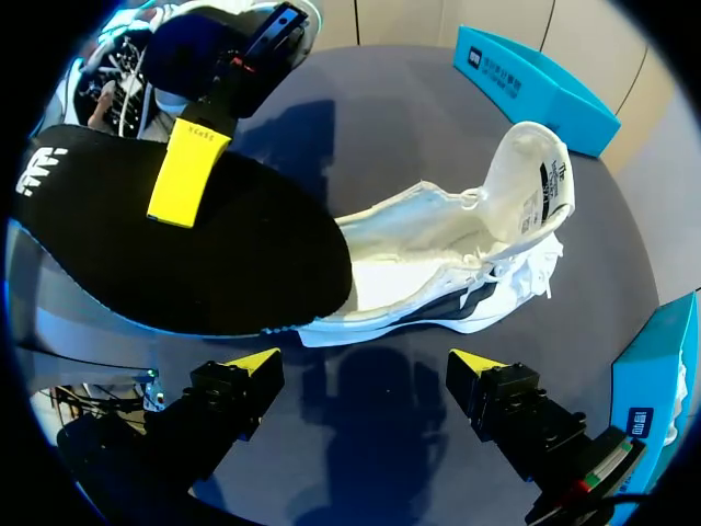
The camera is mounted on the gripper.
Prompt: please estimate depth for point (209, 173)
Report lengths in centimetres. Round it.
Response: Roughly 7 centimetres

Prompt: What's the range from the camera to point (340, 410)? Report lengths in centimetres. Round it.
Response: Roughly 19 centimetres

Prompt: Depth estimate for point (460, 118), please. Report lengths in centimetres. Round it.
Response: Roughly 32 centimetres

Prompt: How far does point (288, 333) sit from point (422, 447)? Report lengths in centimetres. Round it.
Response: Roughly 18 centimetres

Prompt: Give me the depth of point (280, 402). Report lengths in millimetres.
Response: Roughly 191 millimetres

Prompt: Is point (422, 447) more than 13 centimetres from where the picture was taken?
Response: Yes

